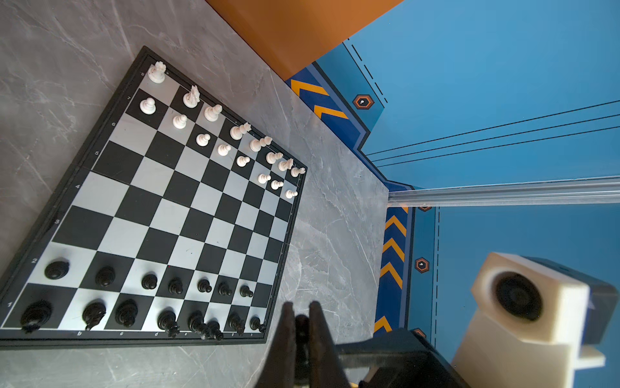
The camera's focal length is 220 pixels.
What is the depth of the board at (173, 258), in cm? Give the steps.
True size ≈ 32.9 cm
Endpoints: (57, 187), (271, 318)
Apparent size = √((271 − 57)² + (318 − 187)²) = 251 px
Distance = focal length × true size / apparent size = 220 × 32.9 / 251 = 28.8 cm
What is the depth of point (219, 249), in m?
0.33
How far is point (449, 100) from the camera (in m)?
0.43
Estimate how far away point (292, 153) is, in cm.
47.3
